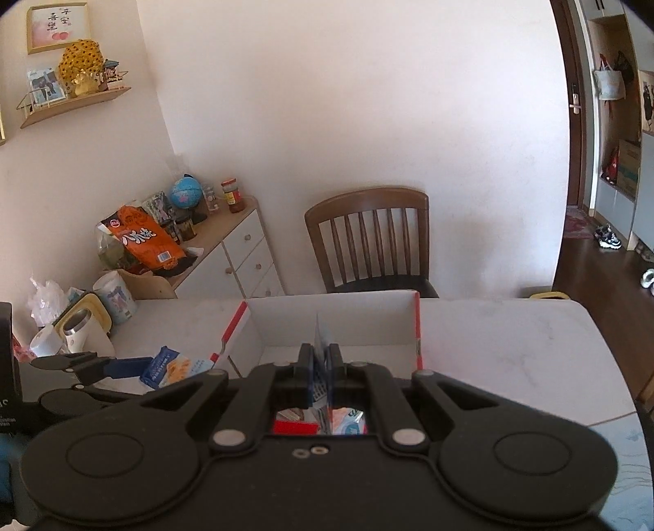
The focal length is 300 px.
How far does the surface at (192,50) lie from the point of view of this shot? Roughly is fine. It's roughly 88 centimeters from the lens.
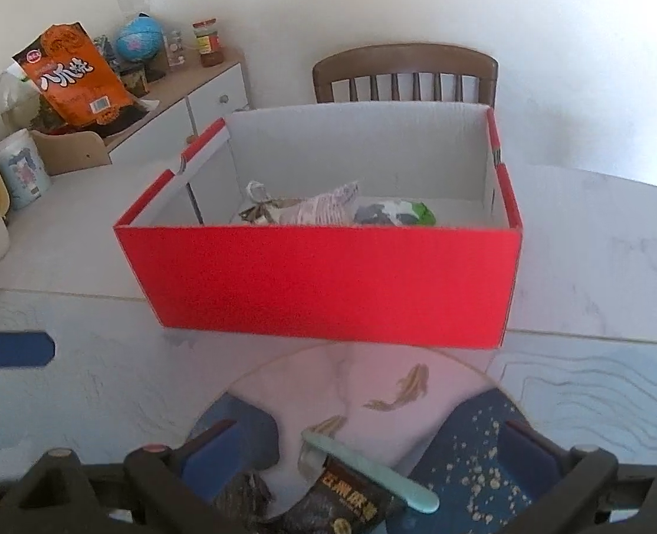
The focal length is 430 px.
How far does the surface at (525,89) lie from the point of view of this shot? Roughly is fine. It's roughly 99 centimeters from the lens.
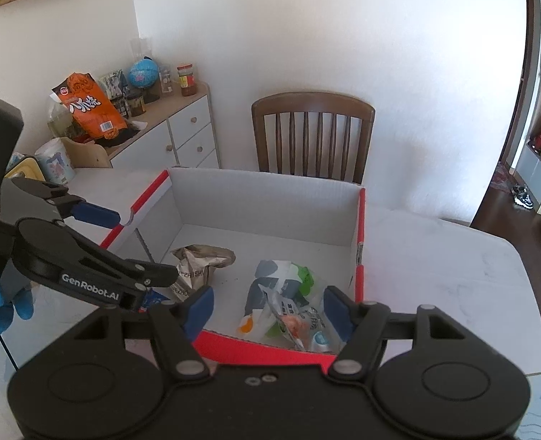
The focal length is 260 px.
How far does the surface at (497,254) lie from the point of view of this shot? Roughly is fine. It's roughly 34 centimeters from the lens.
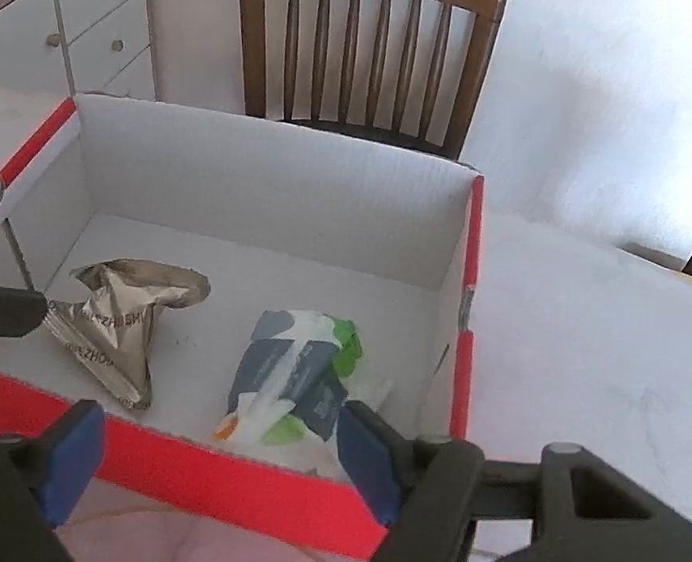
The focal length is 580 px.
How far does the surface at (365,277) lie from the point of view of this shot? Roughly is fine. It's roughly 42 centimeters from the lens.
